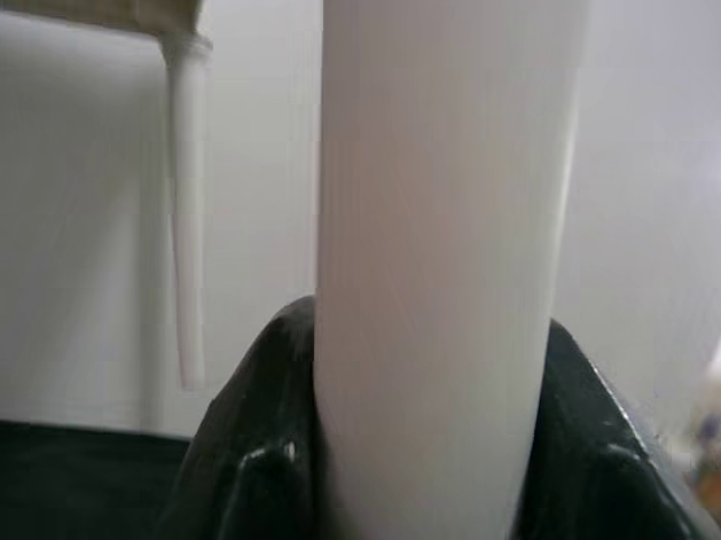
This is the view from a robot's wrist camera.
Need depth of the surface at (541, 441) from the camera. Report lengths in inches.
2.4in
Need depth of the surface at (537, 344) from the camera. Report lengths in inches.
2.4in
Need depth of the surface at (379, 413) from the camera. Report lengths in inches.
2.3in
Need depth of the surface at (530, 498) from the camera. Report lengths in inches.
2.5in
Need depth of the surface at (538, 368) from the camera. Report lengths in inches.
2.4in
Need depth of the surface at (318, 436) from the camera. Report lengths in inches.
2.4in
